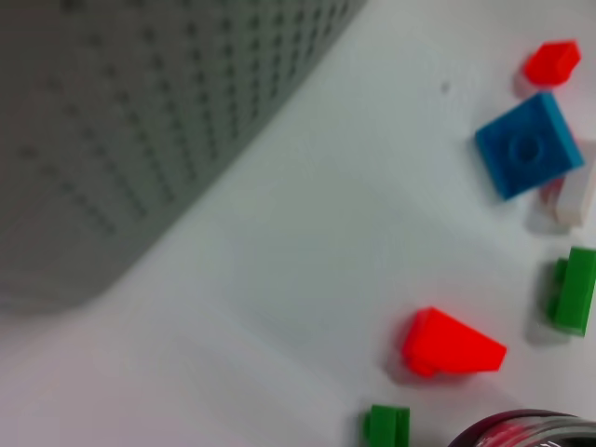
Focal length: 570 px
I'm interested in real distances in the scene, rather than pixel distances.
* **dist the spot at column 515, row 62 to the spot at column 396, row 84:** 0.055 m
* **the spot at column 261, row 104 z distance from camera:** 0.197 m
* **the spot at column 24, row 420 distance from lens:** 0.210 m
* **the spot at column 578, row 178 camera depth:** 0.230 m
